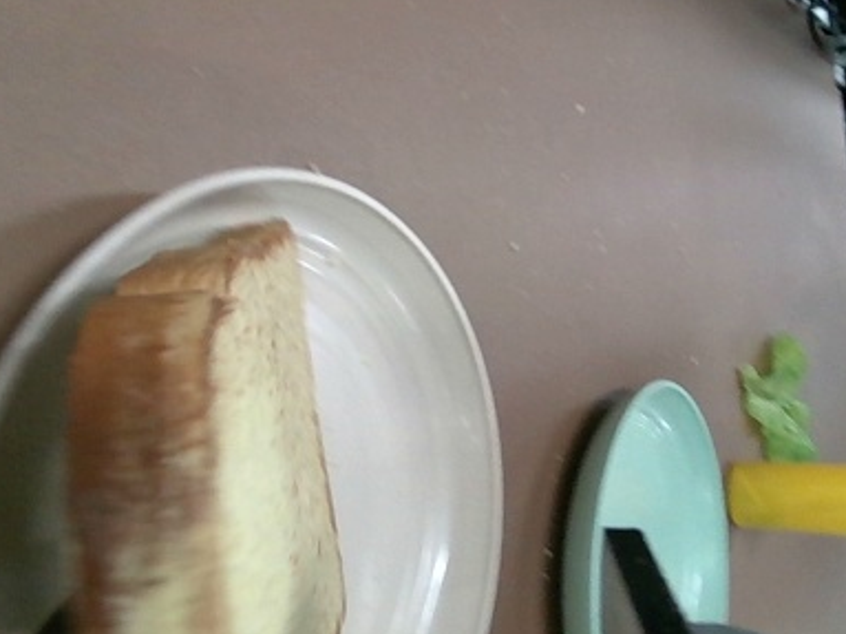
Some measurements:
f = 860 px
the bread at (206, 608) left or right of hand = left
